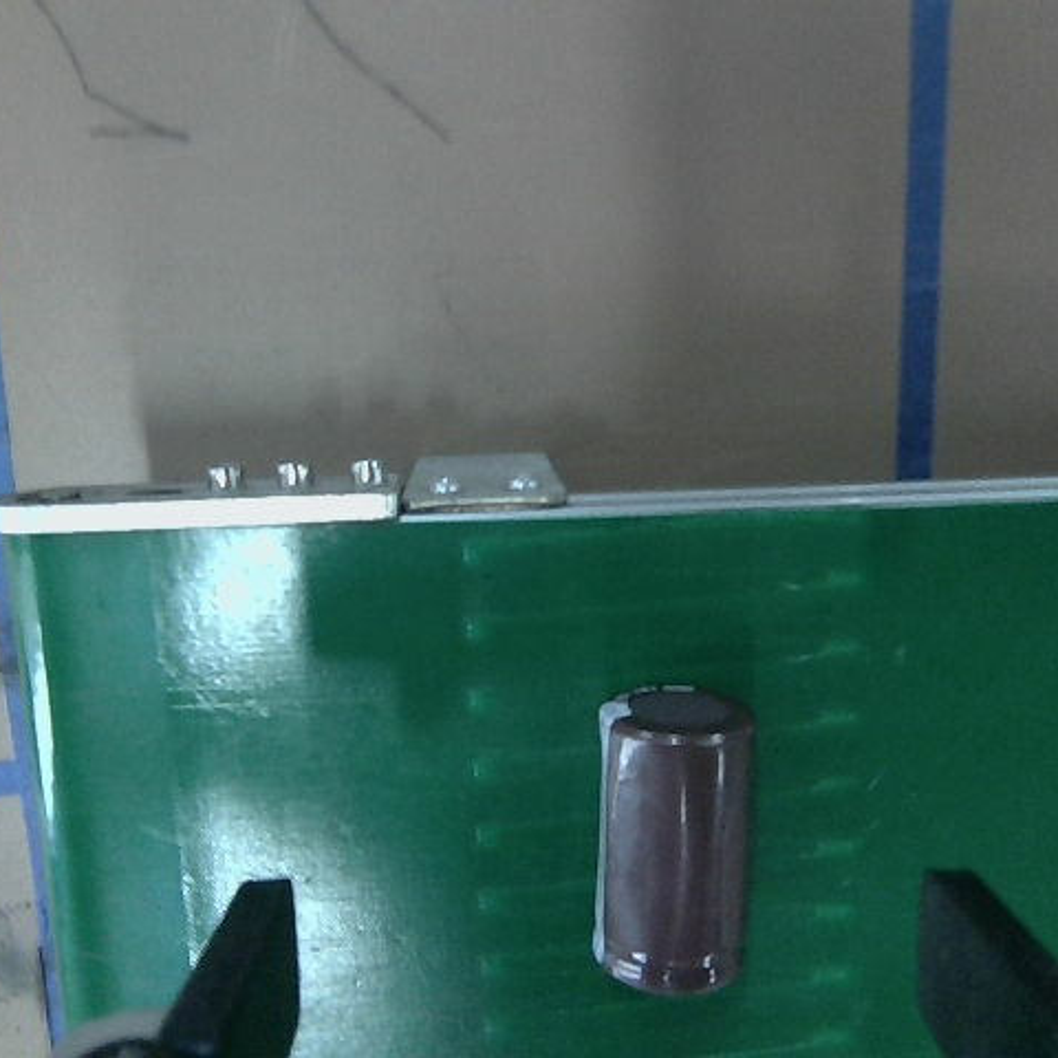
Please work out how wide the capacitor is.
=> The estimated width of the capacitor is 3.0cm.
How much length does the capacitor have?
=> Measured along its longest side, the capacitor is about 6.2cm.
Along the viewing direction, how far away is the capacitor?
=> The distance from the camera to the capacitor is 19.7cm.
